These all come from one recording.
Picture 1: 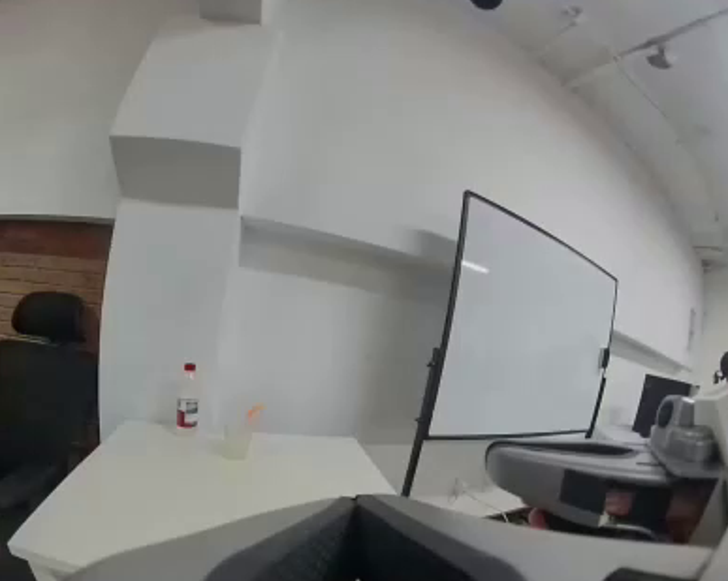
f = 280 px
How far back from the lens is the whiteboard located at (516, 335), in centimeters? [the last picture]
99.0 cm

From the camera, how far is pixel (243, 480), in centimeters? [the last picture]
50.9 cm

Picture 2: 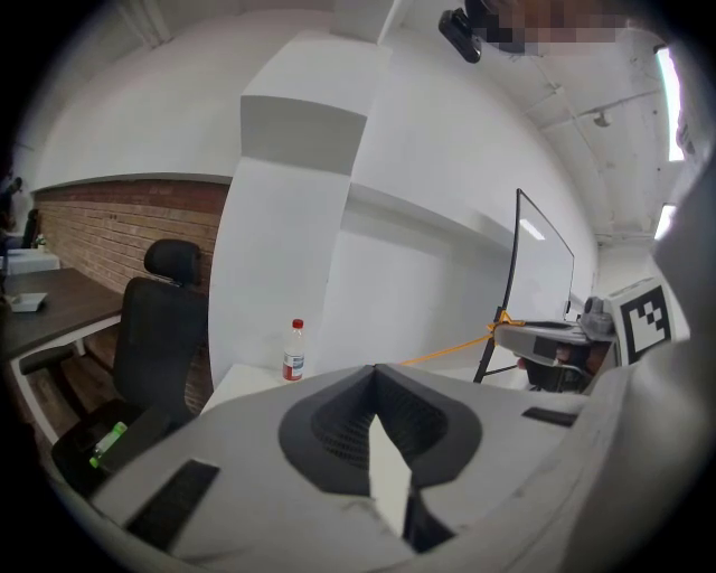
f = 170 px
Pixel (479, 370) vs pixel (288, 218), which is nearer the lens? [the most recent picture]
pixel (288, 218)

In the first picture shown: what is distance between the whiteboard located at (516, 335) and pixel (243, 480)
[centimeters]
100.4 cm

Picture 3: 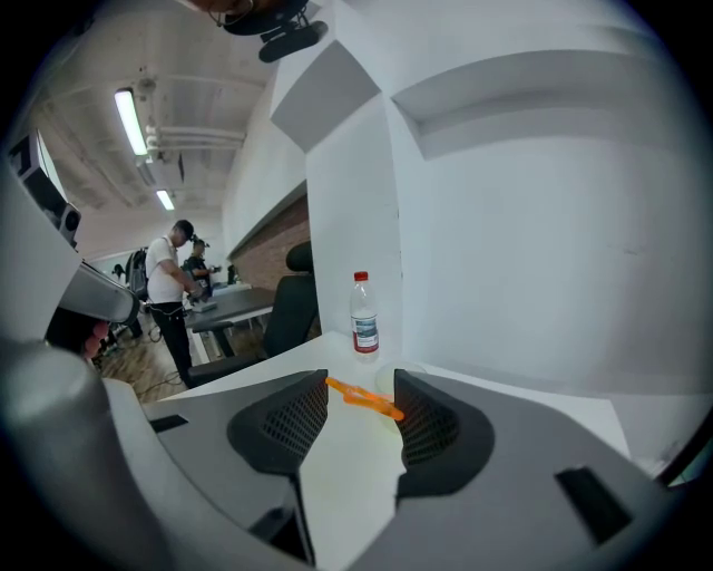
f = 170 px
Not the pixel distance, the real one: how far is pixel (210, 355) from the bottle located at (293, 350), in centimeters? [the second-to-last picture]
34.7 cm

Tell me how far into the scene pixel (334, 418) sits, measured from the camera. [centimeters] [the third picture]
23.9 cm

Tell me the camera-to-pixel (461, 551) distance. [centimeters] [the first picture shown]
5.2 cm

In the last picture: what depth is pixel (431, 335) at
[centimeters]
50.8 cm

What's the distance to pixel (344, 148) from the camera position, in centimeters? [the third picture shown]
40.9 cm

